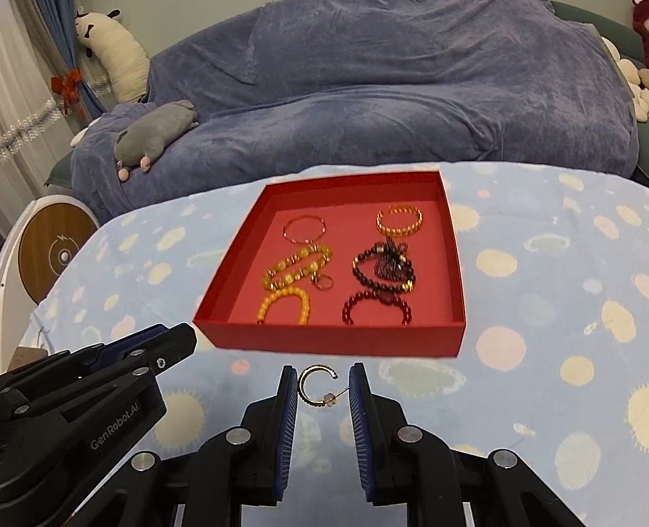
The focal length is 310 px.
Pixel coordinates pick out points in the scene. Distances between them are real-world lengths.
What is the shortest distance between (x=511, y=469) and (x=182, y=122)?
1.494m

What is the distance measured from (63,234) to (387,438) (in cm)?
138.9

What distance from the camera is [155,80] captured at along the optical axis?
1353mm

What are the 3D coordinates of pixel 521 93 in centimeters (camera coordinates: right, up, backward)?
(66.5, 60.8, -80.9)

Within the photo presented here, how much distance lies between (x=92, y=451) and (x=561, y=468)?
10.92 inches

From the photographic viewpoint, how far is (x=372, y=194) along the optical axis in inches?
16.55

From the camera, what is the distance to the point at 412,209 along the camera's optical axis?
39.6 cm

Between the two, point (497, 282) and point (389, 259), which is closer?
point (497, 282)

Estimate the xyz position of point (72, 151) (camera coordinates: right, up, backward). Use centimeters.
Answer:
(-117.8, 57.7, -106.3)

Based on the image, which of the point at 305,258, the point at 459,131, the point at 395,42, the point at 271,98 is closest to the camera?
the point at 305,258

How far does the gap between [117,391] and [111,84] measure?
217.7 cm

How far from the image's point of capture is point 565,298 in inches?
9.91

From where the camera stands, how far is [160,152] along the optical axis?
1.077 meters

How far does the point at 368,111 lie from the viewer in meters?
0.881

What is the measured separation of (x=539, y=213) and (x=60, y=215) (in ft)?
4.815

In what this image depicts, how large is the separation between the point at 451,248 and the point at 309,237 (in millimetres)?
185

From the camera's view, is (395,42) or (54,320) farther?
(395,42)

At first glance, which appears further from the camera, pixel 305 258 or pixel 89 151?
pixel 89 151

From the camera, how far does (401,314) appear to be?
0.288 meters

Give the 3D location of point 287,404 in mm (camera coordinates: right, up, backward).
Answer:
(-12, -45, -93)

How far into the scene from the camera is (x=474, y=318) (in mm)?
266

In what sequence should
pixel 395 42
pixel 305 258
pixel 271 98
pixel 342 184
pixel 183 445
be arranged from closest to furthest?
pixel 183 445
pixel 305 258
pixel 342 184
pixel 395 42
pixel 271 98

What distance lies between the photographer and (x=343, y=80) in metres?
1.109
